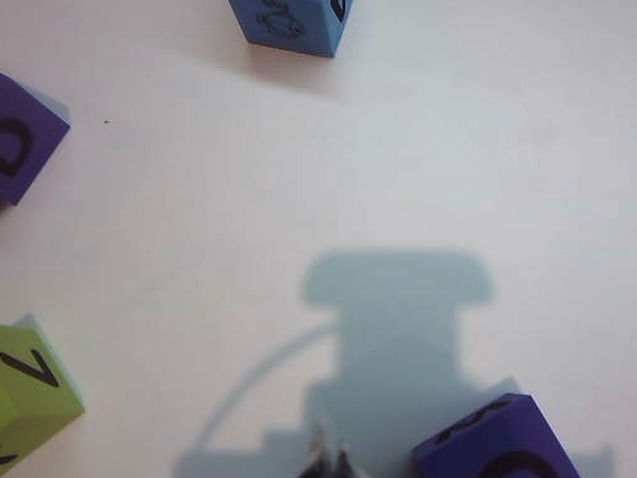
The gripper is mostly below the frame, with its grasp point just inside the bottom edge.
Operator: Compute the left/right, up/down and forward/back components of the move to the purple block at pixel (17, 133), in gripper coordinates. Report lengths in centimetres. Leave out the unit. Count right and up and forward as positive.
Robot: -17.3, -2.1, 19.8
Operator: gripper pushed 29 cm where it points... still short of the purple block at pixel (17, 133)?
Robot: no
